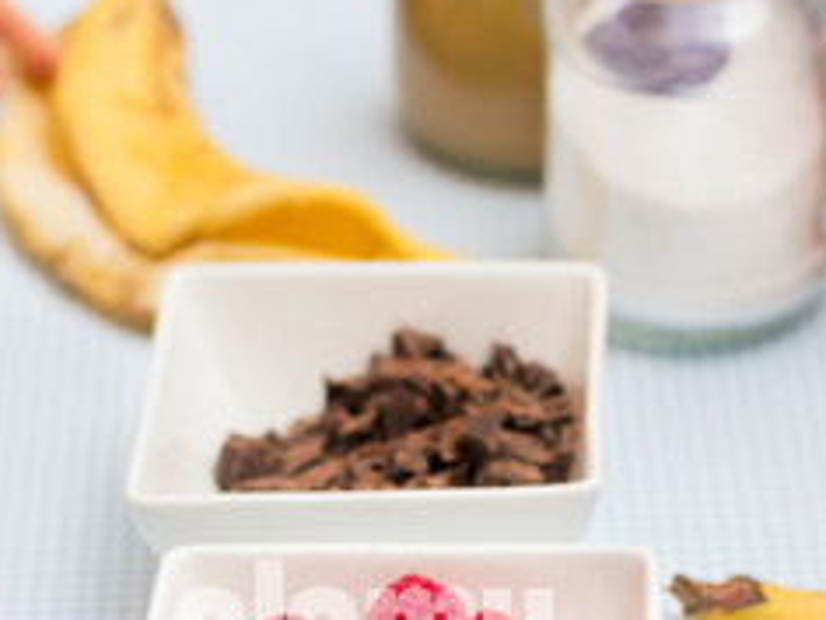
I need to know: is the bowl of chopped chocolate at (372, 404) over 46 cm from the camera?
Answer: yes
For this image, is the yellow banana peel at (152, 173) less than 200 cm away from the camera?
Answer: yes
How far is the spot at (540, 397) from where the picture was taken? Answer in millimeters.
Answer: roughly 665 mm
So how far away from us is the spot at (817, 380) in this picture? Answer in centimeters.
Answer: roughly 71.3 cm
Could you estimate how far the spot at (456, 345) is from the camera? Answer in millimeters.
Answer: roughly 690 mm
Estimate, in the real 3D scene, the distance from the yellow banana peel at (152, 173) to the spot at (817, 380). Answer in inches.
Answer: roughly 6.9 in
